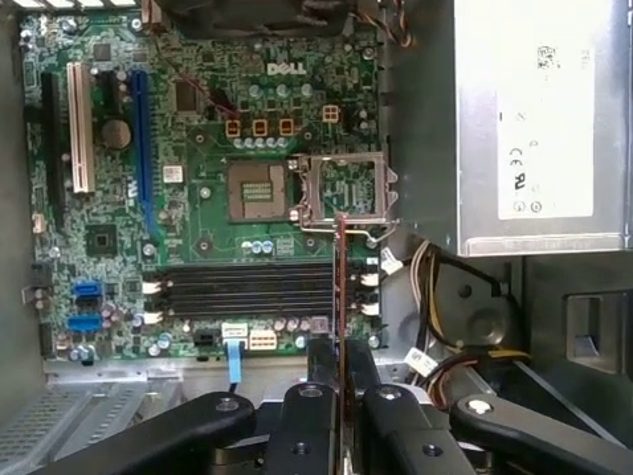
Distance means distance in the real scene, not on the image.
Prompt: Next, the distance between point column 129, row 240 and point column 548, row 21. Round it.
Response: 29 cm

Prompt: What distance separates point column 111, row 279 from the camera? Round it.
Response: 37 cm

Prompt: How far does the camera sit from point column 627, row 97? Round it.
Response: 23 cm

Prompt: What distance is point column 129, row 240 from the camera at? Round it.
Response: 36 cm

